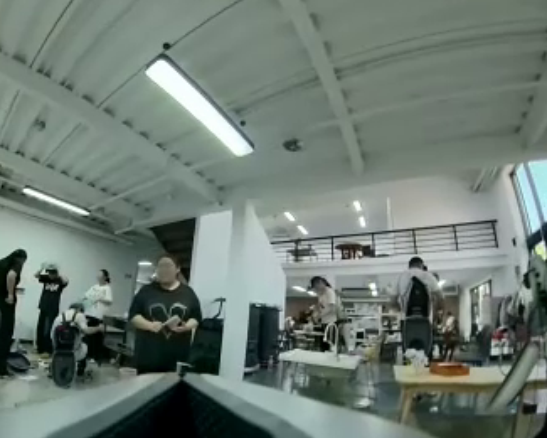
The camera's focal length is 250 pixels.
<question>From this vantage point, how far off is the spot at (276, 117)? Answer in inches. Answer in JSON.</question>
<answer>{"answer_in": 82.3}</answer>
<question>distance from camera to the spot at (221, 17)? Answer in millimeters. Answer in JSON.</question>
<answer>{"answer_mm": 1320}</answer>
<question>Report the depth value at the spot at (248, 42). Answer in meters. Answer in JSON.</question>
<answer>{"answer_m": 1.503}</answer>
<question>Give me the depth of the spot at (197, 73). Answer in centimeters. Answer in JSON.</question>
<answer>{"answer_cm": 160.9}</answer>
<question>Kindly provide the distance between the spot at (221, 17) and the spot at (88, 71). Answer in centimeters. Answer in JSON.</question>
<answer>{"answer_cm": 96.7}</answer>
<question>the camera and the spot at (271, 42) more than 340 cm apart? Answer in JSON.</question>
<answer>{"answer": false}</answer>
